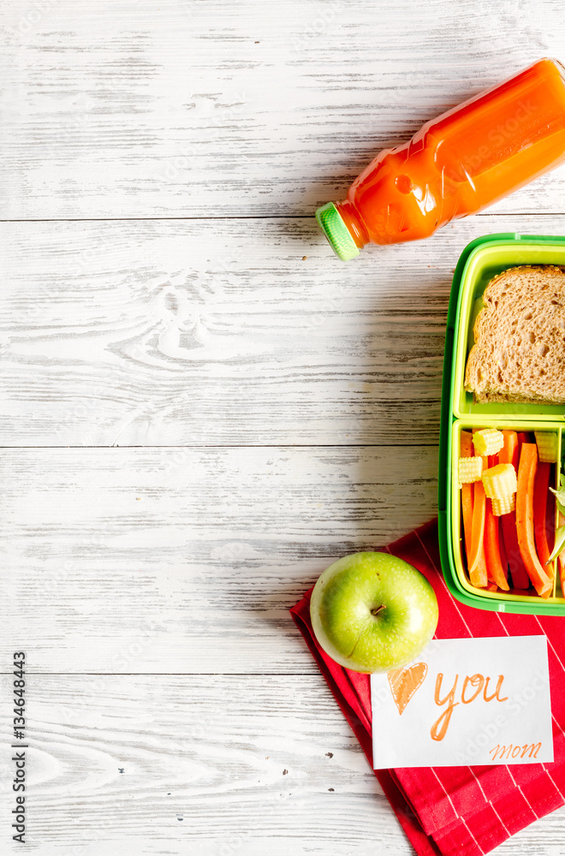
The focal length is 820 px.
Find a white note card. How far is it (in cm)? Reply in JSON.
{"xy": [465, 704], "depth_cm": 52.3}
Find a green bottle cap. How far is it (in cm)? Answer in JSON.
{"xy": [336, 232], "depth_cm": 49.3}
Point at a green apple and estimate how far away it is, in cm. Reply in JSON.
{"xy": [372, 612], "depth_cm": 48.4}
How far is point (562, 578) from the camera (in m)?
0.49
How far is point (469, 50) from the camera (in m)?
0.53
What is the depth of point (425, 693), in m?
0.52
